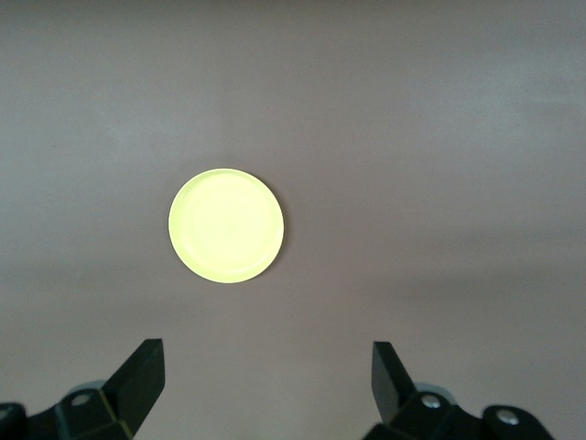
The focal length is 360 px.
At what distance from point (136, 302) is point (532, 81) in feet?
2.362

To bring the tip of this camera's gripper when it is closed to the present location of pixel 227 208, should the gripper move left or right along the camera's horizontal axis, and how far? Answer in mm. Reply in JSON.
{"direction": "left", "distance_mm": 97}

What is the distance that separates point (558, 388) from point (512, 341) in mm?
114

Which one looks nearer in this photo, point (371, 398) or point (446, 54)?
point (446, 54)

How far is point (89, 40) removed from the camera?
548 mm

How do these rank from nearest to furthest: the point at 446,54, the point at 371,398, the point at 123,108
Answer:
the point at 446,54
the point at 123,108
the point at 371,398

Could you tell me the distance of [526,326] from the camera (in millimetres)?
574

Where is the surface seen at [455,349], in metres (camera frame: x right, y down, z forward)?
(0.266, 0.213, 0.585)

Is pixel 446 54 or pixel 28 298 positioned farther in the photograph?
pixel 28 298

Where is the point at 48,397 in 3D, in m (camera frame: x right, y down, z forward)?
(-0.448, 0.318, 0.636)

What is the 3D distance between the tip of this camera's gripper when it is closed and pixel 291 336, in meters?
0.454

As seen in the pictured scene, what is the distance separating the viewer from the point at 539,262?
1.835 ft

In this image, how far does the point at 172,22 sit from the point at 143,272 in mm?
401

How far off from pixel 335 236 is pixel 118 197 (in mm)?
362

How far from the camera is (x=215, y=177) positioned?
0.559 meters

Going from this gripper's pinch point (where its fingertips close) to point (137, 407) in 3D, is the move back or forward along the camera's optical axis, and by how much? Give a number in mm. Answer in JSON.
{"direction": "back", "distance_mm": 39}

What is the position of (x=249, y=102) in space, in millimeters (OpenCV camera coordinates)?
(-71, -185, 549)

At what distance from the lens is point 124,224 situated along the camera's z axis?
23.06 inches

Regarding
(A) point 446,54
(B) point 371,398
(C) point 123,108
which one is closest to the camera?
(A) point 446,54

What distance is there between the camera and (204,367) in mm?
613

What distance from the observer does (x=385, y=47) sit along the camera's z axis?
20.79 inches

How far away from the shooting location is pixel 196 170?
56.8cm

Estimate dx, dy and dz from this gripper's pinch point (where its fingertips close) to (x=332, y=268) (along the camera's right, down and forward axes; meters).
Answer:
(0.072, 0.016, 0.414)

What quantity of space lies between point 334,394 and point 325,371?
0.148 feet

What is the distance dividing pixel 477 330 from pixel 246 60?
569mm

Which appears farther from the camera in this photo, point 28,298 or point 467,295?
point 28,298

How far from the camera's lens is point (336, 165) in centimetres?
55.6
